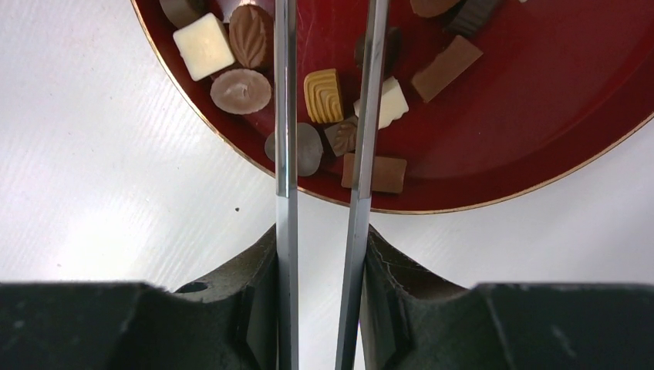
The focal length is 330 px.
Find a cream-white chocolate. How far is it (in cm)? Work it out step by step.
Position in the image: (200, 38)
Endpoints: (182, 56), (227, 35)
Size in pixels = sqrt((227 - 182)^2 + (56 - 35)^2) = 50 px
Physical size ≈ 2.8 cm
Depth = focal length * physical size / size in pixels = 330 * 2.8 / 50 = 18.5 cm
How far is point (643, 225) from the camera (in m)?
0.210
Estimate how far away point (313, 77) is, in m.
0.175
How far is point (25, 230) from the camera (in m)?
0.258
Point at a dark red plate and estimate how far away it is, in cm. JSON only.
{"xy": [551, 99], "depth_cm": 18.8}
